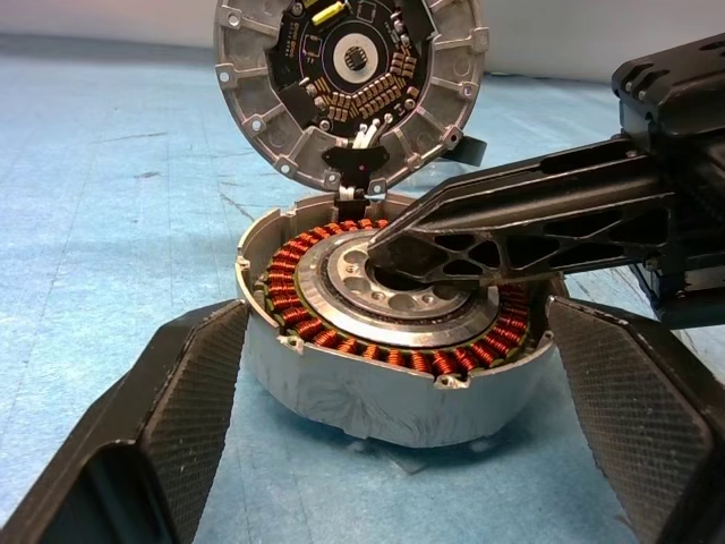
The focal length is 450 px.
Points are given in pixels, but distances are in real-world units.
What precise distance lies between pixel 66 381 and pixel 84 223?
3.60 inches

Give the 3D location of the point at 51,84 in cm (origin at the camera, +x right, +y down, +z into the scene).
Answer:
(-23.7, -14.6, 33.7)

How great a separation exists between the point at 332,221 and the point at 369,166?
0.082 ft

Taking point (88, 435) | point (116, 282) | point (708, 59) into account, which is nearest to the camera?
point (88, 435)

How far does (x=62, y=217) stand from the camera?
7.55 inches

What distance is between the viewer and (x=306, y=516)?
0.336 feet

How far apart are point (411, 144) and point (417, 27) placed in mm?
37

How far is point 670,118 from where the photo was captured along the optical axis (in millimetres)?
93

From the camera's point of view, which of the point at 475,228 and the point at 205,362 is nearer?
the point at 205,362

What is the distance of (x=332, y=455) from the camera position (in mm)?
116

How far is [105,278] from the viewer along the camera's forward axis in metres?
0.161

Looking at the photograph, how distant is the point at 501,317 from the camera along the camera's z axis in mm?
126

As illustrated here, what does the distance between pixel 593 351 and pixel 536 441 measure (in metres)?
0.052

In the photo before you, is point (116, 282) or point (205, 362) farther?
point (116, 282)

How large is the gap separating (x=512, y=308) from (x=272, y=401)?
0.243 feet

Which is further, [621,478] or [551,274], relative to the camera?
[551,274]

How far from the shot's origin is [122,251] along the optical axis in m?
0.177

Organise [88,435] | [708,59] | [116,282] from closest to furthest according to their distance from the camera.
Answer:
[88,435]
[708,59]
[116,282]

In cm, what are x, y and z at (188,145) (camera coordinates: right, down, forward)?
(-10.5, -7.9, 27.0)

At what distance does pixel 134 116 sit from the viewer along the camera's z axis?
11.84 inches

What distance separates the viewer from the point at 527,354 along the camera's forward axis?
11.6 centimetres

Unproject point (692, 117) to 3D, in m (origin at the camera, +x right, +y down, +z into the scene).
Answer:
(0.069, -0.033, 0.091)

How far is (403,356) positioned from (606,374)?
0.045m
